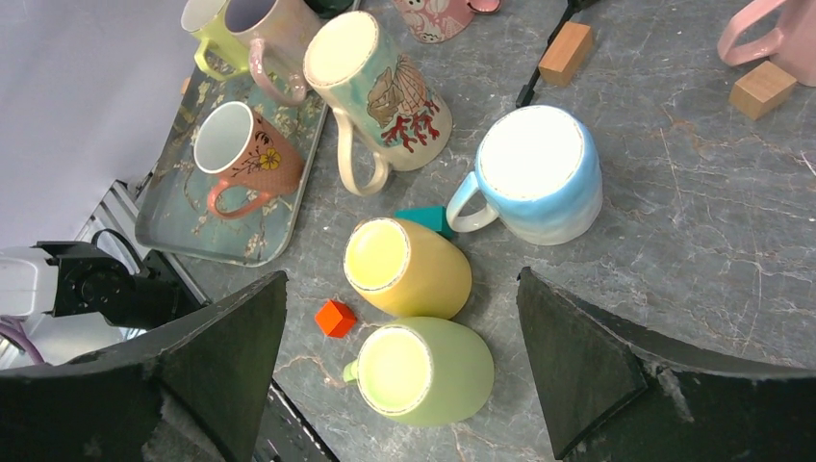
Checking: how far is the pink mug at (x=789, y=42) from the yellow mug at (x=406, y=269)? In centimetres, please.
31.2
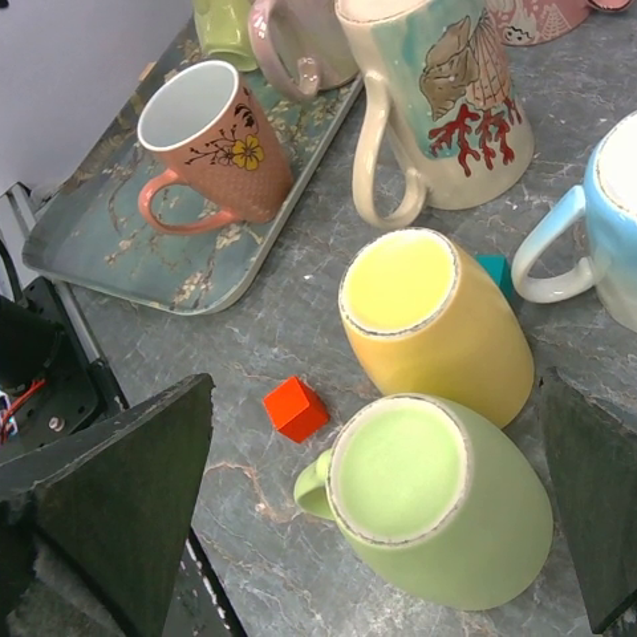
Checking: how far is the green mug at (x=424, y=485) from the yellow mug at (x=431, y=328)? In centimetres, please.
6.4
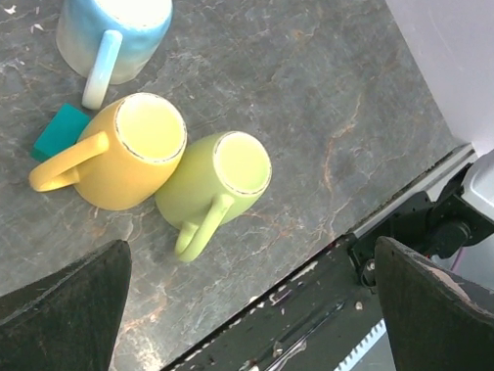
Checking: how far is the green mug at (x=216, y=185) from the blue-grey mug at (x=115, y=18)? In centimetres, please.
15.6
